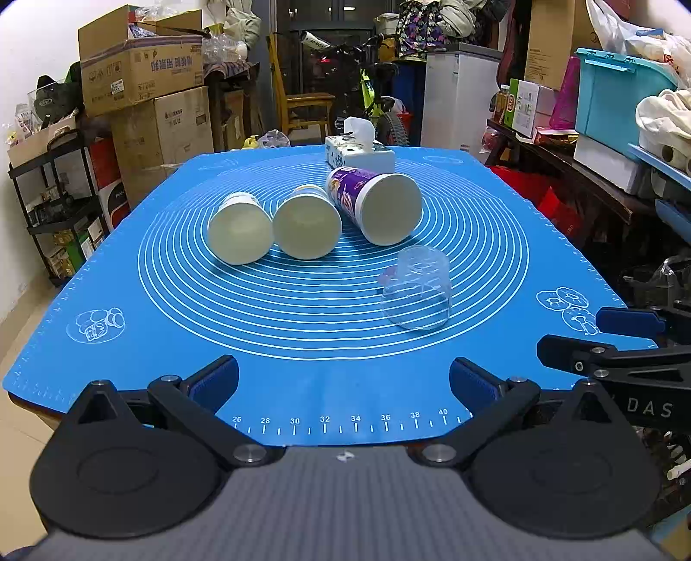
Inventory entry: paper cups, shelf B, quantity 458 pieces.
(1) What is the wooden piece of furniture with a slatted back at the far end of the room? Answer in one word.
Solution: Chair
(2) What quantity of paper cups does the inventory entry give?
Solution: 458 pieces
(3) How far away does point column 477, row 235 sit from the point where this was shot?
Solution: Approximately 38.5 centimetres.
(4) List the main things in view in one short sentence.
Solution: There are paper and plastic cups, a tissue box, a blue mat, a black gripper, cardboard boxes, a chair and a teal storage bin.
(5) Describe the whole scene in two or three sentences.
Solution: A black gripper with two jaws faces a table covered by a blue mat with white circles and a printed number scale. Several containers lie on their sides on the mat. The room behind is cluttered with cardboard boxes, bags, a wooden chair and other household items.
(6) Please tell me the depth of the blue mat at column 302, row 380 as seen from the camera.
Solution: Somewhere near 21.8 centimetres.
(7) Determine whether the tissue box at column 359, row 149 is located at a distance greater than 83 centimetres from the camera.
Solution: no
